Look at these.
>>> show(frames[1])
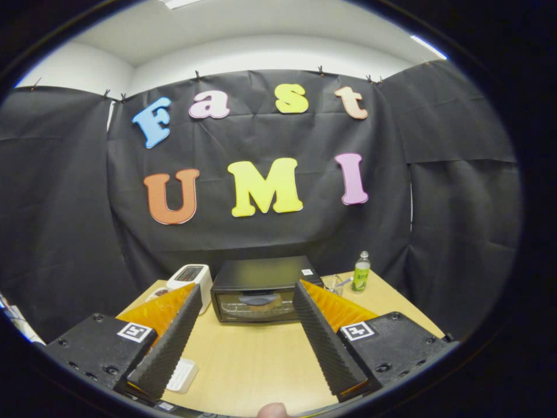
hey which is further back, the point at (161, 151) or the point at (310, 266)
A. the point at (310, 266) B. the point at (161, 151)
B.
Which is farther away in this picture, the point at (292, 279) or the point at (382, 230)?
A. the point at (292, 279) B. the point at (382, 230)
B.
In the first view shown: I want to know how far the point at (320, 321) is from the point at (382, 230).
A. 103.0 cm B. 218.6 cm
A.
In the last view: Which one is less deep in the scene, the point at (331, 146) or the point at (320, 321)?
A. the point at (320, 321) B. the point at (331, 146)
A.
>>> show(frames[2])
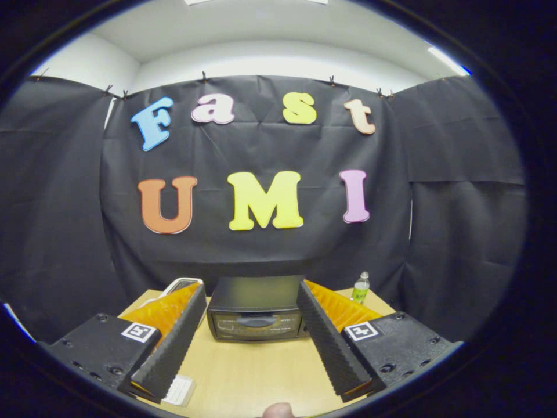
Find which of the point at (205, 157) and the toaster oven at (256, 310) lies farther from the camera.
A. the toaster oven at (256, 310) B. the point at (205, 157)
B.
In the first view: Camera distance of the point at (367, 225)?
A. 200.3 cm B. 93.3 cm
B.
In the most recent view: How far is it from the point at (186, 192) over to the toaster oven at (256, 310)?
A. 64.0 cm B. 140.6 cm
A.
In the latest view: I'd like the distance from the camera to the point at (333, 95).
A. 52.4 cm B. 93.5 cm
B.
